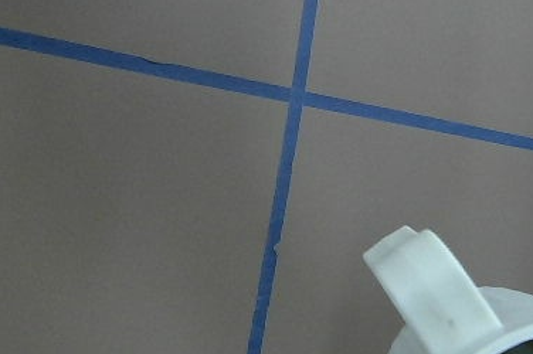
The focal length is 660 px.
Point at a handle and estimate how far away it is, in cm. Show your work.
Pixel: (424, 279)
Endpoints: (391, 234), (469, 344)
Apparent size = sqrt((469 - 391)^2 + (344 - 234)^2) = 135 px
Actual size: about 3.8 cm
Distance = focal length * actual size / apparent size = 660 * 3.8 / 135 = 18.6 cm
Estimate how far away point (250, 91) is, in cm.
43.6
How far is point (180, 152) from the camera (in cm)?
41.8
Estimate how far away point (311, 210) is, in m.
0.45
